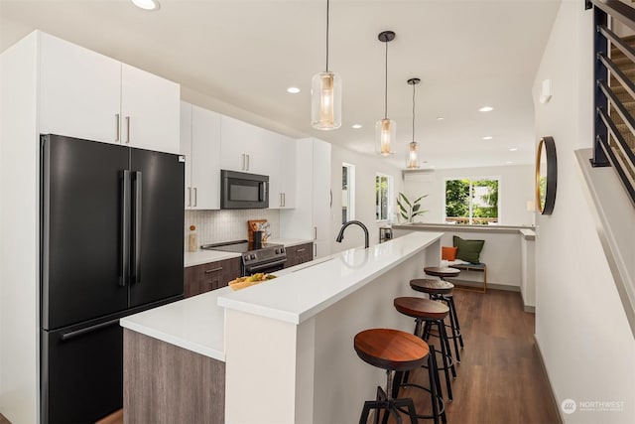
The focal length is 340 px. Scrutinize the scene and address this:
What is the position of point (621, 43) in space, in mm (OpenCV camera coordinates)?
(884, -490, 976)

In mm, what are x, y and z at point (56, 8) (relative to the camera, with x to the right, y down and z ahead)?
(-1640, -1276, 2107)

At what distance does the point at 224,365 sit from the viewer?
1178mm

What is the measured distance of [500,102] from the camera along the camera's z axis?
404 cm

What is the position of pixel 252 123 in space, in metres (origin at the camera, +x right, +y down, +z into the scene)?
(-0.87, -1.18, 4.51)

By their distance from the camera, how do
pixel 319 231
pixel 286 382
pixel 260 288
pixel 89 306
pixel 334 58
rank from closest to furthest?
pixel 286 382
pixel 260 288
pixel 89 306
pixel 334 58
pixel 319 231

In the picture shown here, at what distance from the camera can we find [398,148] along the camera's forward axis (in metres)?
6.88

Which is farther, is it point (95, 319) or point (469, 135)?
point (469, 135)

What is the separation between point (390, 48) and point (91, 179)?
89.4 inches

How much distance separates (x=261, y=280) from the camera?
1.71 meters

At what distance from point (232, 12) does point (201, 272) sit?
2.03m

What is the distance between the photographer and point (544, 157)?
243cm

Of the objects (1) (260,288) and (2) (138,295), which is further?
(2) (138,295)

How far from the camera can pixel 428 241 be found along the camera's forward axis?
2.97 metres

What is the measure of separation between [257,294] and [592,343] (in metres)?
1.49

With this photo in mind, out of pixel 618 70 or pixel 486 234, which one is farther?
pixel 486 234

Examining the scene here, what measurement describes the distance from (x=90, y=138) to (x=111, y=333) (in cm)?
124

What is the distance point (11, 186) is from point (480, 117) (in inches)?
200

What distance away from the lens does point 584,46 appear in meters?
1.55

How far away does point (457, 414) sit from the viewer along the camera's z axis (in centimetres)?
212

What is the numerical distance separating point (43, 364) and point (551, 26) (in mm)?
3791

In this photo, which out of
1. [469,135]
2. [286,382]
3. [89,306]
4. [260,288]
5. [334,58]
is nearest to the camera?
[286,382]

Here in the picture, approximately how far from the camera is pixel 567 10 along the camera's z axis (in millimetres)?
1905
